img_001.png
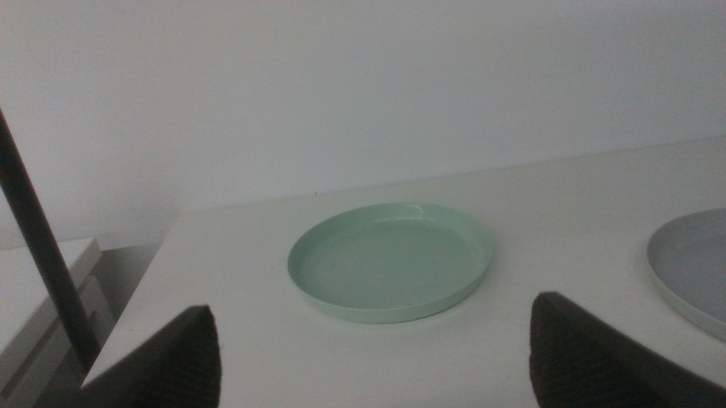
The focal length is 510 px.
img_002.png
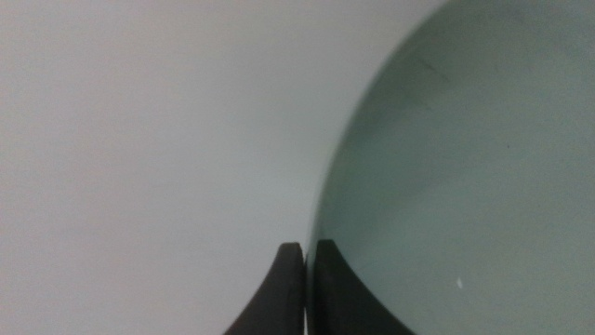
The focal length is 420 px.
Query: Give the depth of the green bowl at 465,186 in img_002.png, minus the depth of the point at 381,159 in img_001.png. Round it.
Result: -19 inches
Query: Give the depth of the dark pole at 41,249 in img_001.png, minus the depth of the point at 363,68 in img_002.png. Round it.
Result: 5 inches
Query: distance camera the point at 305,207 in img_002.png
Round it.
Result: Approximately 9 inches
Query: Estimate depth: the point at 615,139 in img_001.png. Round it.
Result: Approximately 25 inches
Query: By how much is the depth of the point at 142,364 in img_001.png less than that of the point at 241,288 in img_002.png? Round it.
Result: 6 inches
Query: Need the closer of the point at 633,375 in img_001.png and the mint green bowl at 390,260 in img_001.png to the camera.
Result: The point at 633,375 in img_001.png
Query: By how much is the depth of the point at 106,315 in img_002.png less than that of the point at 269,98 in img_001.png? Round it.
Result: 15 inches
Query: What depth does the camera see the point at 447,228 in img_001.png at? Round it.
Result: Approximately 20 inches
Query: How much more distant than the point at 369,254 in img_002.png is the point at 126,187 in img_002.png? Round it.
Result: Approximately 3 inches
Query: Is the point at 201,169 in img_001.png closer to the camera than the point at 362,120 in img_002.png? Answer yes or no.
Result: No
